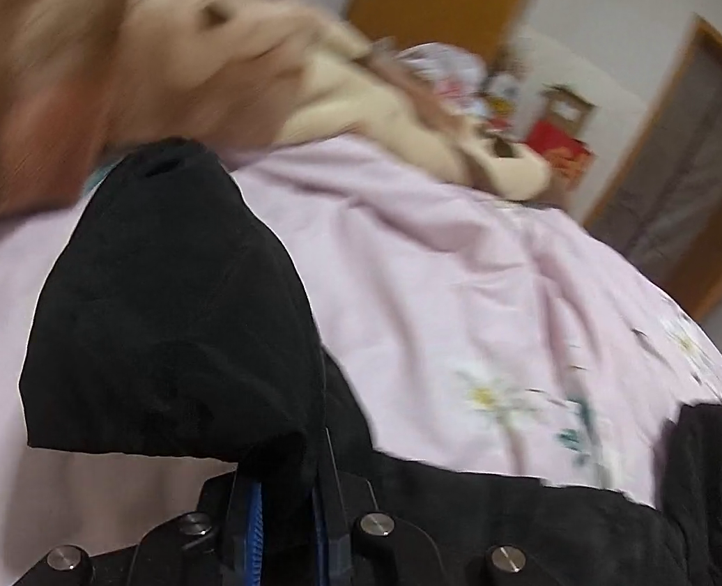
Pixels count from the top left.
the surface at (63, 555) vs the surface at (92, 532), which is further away The surface at (92, 532)
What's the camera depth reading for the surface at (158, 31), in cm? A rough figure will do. 31 centimeters
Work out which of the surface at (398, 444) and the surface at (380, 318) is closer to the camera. The surface at (398, 444)
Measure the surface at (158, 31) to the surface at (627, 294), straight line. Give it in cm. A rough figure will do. 94 centimeters
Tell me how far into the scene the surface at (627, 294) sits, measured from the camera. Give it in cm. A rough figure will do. 80 centimeters
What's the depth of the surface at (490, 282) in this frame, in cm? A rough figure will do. 50 centimeters
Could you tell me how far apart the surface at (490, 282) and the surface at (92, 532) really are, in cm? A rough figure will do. 47 centimeters
